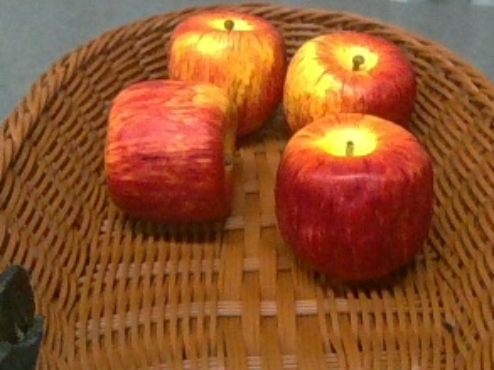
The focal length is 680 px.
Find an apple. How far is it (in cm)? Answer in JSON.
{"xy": [353, 198], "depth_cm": 26.0}
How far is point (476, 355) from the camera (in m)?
0.25
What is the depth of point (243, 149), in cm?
39.1
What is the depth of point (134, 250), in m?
0.32
